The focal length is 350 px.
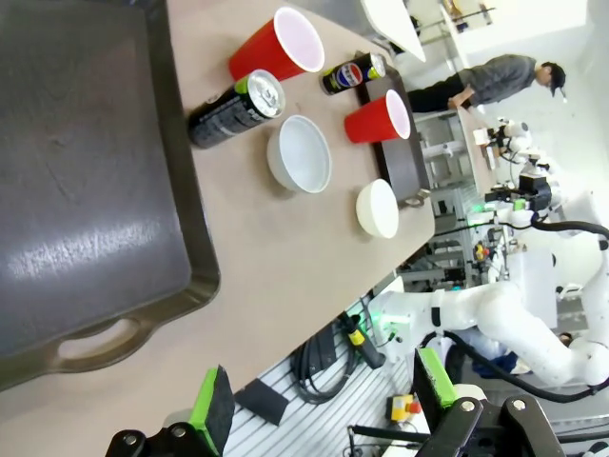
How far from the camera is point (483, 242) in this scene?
219.1 cm

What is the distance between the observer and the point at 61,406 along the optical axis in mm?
224

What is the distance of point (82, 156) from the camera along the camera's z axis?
27.2 cm

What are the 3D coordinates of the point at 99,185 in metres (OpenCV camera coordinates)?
(-0.193, -0.046, 0.285)

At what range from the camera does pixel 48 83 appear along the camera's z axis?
242 millimetres

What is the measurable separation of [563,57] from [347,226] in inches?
161.59

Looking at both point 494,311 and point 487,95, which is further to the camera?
point 487,95

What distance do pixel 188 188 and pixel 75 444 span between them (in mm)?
284

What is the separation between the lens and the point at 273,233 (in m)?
0.47

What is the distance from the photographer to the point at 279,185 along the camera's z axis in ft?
1.61

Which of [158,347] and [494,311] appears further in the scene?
[494,311]

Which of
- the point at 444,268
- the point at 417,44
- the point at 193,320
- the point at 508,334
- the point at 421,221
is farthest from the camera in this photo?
the point at 444,268

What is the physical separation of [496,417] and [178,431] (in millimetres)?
95

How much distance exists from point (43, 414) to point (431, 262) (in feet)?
8.63

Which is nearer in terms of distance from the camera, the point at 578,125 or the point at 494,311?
the point at 494,311

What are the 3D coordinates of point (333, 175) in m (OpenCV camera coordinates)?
(0.052, -0.103, 0.606)

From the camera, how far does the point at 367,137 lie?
2.144 ft

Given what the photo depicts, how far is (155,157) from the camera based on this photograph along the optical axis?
0.34 m

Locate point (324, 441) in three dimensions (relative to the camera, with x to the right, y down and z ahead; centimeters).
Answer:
(4.9, 48.4, 70.7)

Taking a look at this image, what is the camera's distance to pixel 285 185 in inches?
18.13

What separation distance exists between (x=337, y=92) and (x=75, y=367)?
60.4 cm

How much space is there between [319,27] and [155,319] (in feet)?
2.16

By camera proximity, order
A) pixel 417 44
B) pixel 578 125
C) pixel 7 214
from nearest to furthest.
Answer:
pixel 7 214 → pixel 417 44 → pixel 578 125
